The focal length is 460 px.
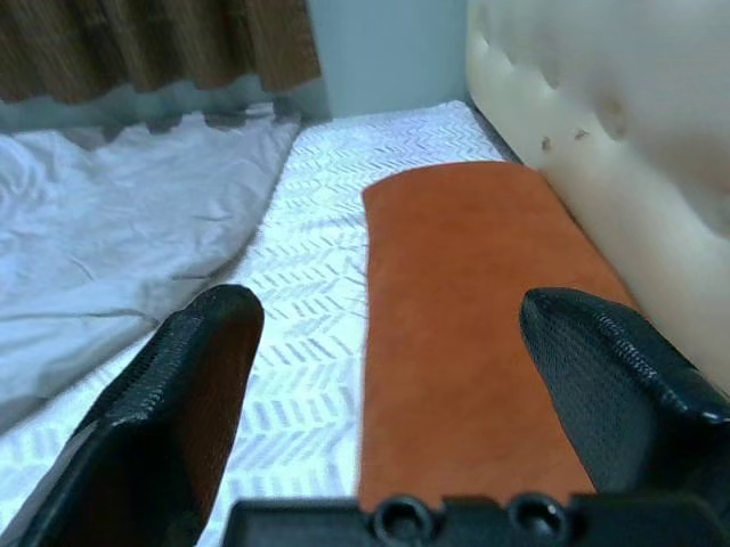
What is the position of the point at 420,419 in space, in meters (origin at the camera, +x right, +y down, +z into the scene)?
(0.035, 0.094, 0.291)

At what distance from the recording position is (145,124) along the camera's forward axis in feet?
3.559

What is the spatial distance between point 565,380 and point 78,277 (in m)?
0.680

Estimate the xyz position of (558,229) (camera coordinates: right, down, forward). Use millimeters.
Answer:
(176, -38, 421)

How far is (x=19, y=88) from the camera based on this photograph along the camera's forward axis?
40.39 inches

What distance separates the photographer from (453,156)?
83.2 cm

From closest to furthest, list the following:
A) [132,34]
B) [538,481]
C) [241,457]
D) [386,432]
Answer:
[538,481]
[386,432]
[241,457]
[132,34]

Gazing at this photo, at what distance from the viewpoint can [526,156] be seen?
66.6cm

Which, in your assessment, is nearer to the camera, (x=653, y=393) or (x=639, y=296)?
(x=653, y=393)

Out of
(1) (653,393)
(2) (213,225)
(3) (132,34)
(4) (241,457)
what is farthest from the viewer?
(3) (132,34)

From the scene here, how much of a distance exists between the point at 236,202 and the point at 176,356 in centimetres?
70.0

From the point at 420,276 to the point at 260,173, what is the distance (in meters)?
0.520

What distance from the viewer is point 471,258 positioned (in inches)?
15.66

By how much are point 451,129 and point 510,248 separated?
0.603 metres

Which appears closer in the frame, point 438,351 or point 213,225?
point 438,351

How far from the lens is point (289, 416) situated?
41.3 centimetres

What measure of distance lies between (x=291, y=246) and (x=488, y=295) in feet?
1.183

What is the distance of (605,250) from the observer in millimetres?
445

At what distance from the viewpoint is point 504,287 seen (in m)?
0.359

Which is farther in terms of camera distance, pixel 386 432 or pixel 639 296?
pixel 639 296

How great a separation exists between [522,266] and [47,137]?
1.153m

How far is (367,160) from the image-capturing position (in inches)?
34.02

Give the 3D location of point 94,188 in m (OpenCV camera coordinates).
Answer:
(-0.502, -0.153, 0.856)
